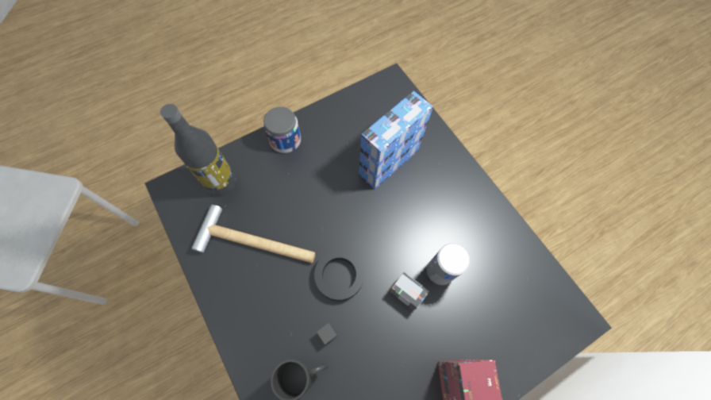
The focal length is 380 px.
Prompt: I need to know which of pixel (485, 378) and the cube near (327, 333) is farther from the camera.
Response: cube near (327, 333)

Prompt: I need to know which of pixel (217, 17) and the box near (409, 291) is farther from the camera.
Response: pixel (217, 17)

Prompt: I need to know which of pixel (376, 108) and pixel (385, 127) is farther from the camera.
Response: pixel (376, 108)

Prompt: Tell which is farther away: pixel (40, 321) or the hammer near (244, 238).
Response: pixel (40, 321)

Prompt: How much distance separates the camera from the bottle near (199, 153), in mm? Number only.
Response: 760

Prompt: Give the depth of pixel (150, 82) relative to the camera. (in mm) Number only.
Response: 2203

